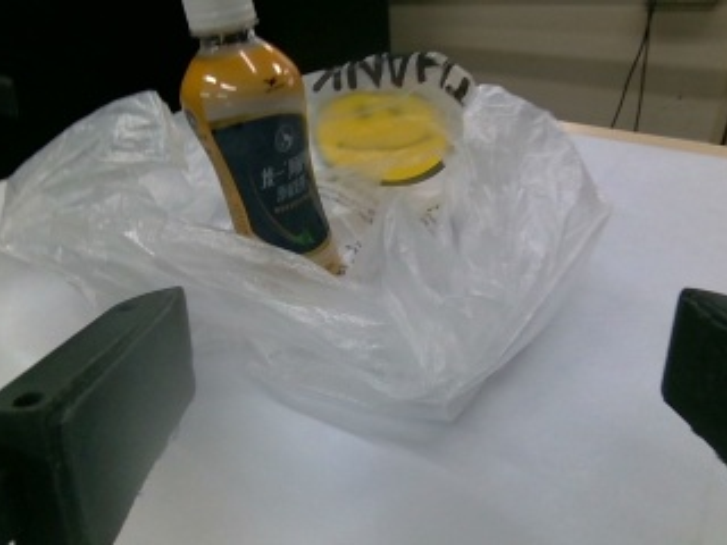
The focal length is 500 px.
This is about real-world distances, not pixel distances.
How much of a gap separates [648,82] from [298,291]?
1.48m

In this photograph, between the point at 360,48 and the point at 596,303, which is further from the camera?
the point at 360,48

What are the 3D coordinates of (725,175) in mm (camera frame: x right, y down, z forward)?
(258, -69, 339)

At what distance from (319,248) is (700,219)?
0.782ft

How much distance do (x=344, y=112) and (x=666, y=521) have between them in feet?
0.93

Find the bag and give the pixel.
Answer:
[355, 273]

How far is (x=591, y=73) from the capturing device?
4.635 ft

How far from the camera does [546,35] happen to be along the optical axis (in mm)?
1441

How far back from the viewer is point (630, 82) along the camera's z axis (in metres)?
1.36

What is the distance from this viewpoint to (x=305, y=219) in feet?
0.89

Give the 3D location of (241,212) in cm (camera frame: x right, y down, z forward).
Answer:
(-6.3, -3.1, 25.9)

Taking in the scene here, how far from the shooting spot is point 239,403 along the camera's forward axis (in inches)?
9.26

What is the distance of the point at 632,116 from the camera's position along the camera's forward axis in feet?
4.60

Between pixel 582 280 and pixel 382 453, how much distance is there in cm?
15.0

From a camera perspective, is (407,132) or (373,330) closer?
(373,330)

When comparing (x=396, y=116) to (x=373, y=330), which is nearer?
(x=373, y=330)

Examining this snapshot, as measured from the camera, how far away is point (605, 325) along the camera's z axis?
0.788 feet

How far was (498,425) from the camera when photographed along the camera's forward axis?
0.20 meters
